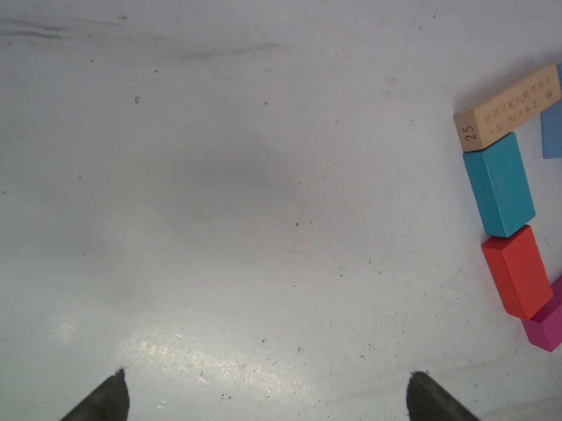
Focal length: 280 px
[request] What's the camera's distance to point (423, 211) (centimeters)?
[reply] 19.7
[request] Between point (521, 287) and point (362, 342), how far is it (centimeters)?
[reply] 12.0
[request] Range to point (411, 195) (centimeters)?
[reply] 19.2
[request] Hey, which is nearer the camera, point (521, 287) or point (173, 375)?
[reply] point (173, 375)
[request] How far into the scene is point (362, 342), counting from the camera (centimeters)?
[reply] 18.9
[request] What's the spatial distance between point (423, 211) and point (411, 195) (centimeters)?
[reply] 1.5
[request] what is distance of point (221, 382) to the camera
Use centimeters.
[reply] 15.8
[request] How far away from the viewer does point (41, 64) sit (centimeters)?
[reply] 11.7
